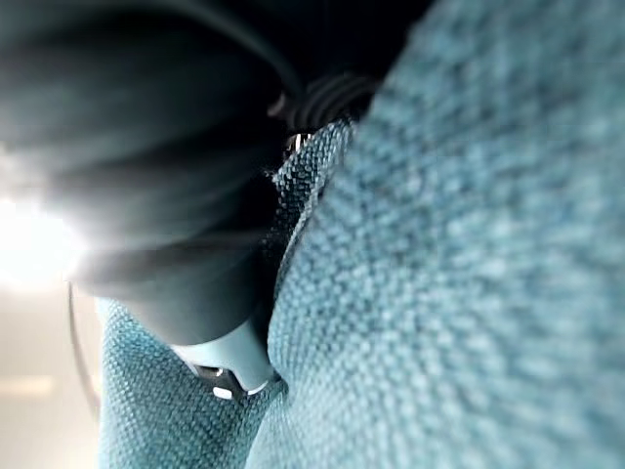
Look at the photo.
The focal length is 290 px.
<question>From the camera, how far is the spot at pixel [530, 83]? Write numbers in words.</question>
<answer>sixty millimetres</answer>
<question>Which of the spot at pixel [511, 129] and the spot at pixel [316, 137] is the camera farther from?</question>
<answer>the spot at pixel [316, 137]</answer>
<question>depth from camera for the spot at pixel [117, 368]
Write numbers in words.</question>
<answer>ninety-six millimetres</answer>
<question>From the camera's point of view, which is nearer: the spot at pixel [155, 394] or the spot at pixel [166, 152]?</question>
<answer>the spot at pixel [166, 152]</answer>
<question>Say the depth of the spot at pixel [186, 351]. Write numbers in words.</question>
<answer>eighty-three millimetres</answer>
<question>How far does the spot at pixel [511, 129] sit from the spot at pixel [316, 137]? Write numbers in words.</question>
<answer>fifty-nine millimetres</answer>
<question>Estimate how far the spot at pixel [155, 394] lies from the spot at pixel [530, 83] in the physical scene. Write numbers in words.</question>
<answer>one hundred twenty-eight millimetres</answer>
